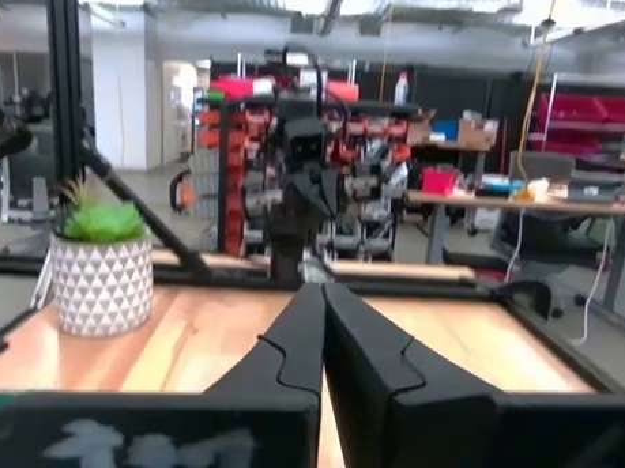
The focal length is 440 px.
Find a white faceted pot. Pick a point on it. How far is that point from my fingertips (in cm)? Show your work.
Where the fingertips would meet: at (319, 300), depth ≈ 10.9 cm
White faceted pot: at (104, 271), depth ≈ 56.2 cm
Ahead = object depth − fingertip depth = 56.2 − 10.9 = 45.3 cm
Right of the fingertips ≈ -23.2 cm
Down from the fingertips ≈ 4.0 cm
Total distance = √(ahead² + right² + down²) = √(45.3² + (-23.2)² + 4.0²) = 51.1 cm
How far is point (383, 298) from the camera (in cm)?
75.9
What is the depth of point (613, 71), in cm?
462.4
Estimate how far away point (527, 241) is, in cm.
281.4
